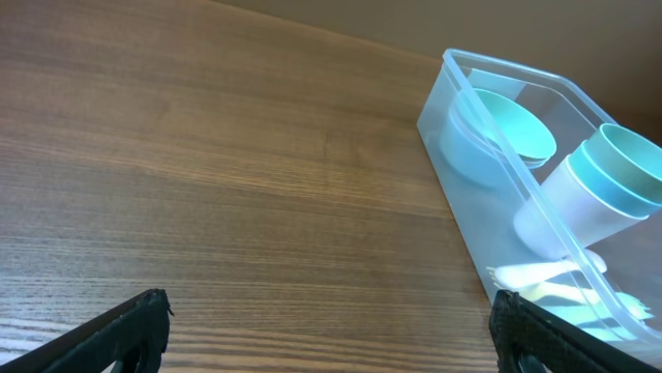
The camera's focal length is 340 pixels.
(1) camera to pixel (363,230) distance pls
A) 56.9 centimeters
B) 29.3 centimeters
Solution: B
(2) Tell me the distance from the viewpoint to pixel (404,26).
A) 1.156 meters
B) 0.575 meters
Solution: B
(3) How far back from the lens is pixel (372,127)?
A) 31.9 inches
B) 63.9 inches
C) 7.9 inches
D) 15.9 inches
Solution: D
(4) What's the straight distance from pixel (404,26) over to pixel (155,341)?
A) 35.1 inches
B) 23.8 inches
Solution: B
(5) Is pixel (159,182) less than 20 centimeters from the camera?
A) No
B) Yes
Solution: A
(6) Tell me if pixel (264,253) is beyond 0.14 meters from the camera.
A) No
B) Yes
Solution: B
